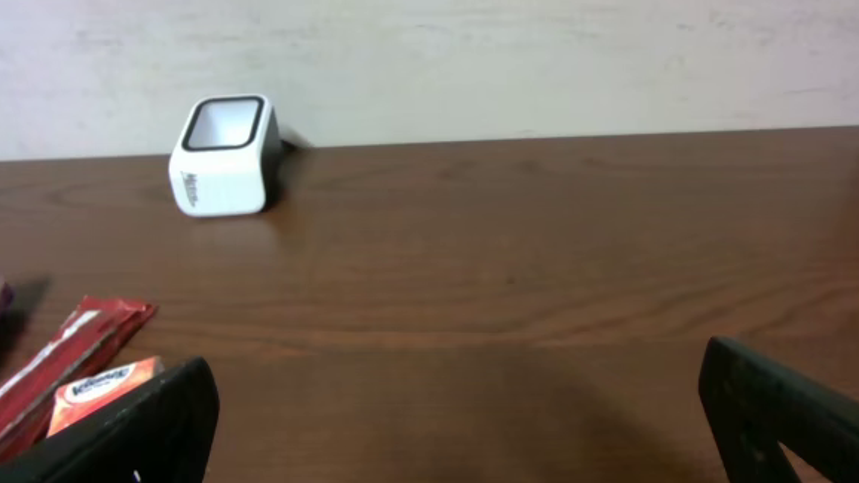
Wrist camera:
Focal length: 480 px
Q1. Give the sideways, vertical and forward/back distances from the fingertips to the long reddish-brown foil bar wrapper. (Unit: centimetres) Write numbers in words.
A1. Twenty-four centimetres left / fourteen centimetres down / twelve centimetres forward

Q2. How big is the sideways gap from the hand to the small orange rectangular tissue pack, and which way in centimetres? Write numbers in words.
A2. Twenty centimetres left

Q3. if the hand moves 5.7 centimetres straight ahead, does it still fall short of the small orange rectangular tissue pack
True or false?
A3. True

